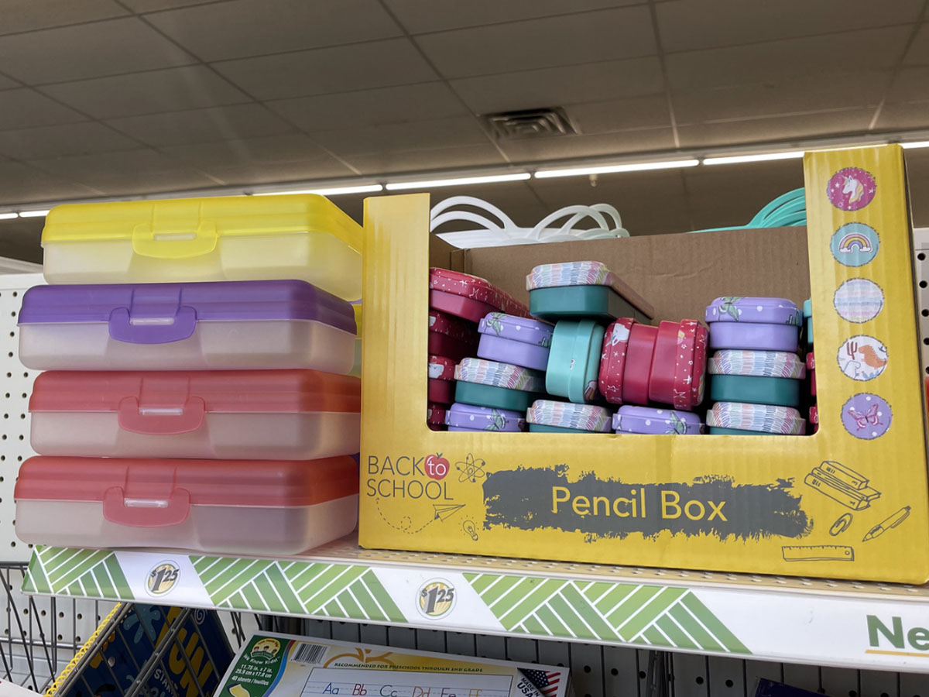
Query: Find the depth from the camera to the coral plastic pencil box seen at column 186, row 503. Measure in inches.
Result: ~26.6 inches
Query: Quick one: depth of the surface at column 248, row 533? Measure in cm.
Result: ~66.8 centimetres
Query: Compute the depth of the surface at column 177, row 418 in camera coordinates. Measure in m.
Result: ~0.680 metres
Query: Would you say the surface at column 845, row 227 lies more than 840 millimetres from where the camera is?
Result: no
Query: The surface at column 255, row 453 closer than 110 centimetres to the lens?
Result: yes
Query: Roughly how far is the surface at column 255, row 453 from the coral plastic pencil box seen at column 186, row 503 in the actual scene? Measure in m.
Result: ~0.051 metres
